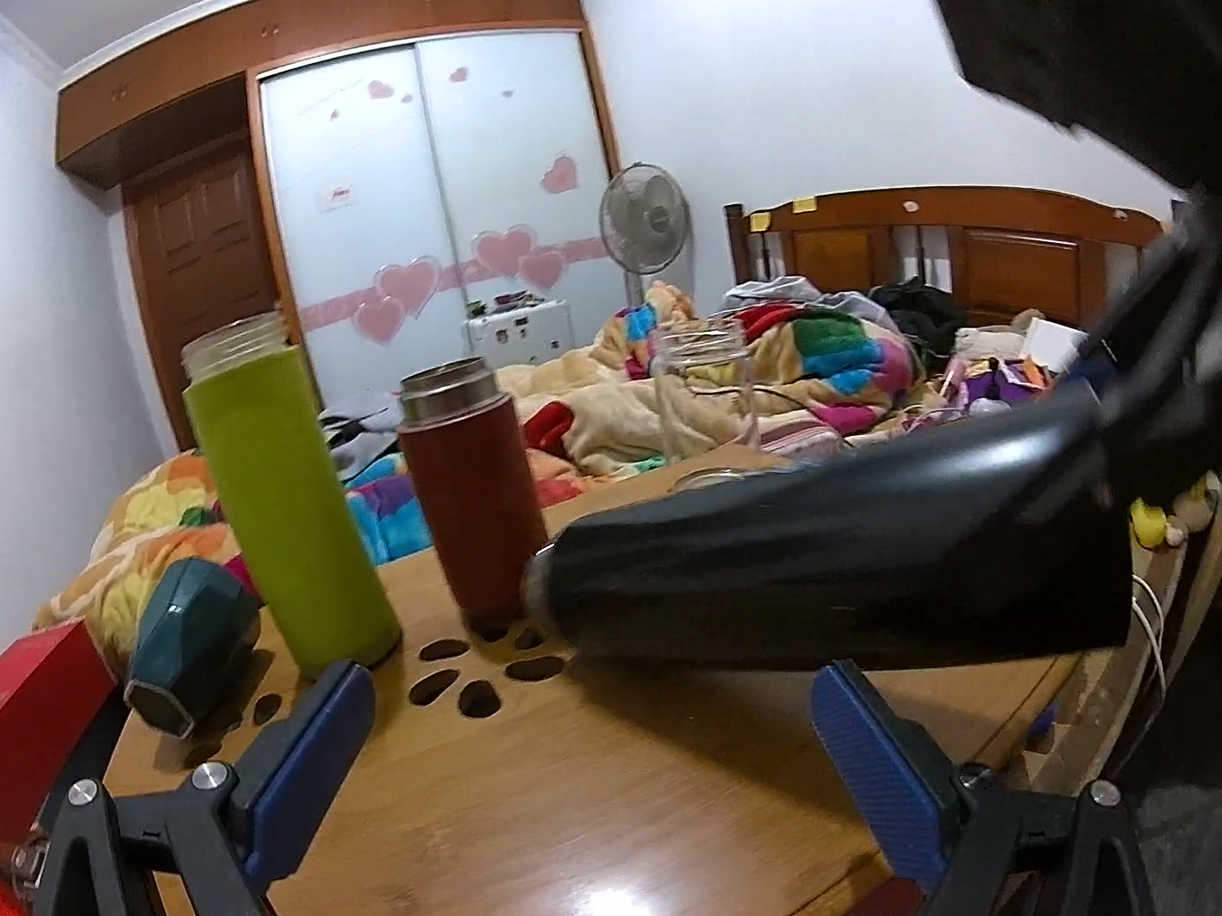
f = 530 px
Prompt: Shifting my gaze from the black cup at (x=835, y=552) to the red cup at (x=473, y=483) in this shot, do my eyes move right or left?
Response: left

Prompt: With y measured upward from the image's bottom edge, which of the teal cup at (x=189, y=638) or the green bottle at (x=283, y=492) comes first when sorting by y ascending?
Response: the teal cup

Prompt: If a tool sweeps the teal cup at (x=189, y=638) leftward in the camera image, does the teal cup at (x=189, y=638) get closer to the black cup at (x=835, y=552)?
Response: no

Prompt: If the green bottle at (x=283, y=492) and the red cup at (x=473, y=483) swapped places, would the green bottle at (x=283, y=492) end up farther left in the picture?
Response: no

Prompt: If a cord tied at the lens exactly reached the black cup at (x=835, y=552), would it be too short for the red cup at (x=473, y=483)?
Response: yes

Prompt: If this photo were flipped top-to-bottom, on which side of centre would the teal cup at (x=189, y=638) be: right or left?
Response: left

